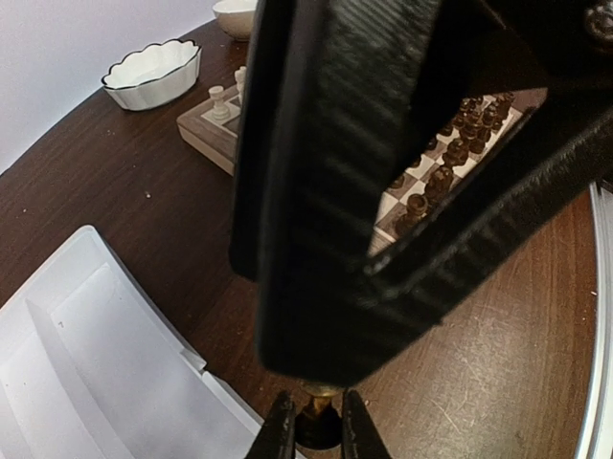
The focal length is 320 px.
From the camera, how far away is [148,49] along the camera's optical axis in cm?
37.8

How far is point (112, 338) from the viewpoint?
0.193 metres

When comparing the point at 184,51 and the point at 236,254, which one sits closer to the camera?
the point at 236,254

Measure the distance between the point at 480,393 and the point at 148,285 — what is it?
9.79 inches

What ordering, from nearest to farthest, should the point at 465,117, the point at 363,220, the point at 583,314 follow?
the point at 363,220 < the point at 583,314 < the point at 465,117

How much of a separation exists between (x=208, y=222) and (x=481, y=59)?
0.230 metres

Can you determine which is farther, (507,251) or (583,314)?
(583,314)

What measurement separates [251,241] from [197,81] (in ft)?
1.343

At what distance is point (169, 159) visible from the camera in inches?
11.74

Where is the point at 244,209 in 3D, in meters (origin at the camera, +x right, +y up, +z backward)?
(-0.015, 0.006, -0.069)

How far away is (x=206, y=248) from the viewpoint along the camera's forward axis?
9.46 inches

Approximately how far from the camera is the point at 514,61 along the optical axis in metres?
0.058

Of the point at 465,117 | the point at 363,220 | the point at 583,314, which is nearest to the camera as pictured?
the point at 363,220

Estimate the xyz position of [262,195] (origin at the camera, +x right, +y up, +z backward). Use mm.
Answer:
(-11, 9, -68)

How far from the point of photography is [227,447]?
0.160 m

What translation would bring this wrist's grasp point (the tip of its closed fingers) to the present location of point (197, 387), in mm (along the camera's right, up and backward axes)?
(-75, -40, -86)

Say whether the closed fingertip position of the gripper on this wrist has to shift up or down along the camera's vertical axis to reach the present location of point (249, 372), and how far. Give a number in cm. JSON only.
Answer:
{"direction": "down", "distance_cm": 3.1}

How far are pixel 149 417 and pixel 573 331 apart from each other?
12.49 inches

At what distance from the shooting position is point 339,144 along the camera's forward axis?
29mm

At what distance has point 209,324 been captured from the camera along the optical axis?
8.13 inches

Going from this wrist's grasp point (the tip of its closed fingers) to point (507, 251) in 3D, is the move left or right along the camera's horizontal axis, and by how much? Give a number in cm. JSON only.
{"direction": "right", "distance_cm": 2.4}

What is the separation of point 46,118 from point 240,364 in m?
0.488

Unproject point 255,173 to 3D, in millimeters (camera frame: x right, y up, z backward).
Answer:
(-13, 14, -67)

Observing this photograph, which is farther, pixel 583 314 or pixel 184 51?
pixel 184 51

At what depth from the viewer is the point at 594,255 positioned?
23.3 cm

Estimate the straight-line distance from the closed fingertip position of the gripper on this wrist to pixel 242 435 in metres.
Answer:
0.105

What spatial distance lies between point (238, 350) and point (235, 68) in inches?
14.93
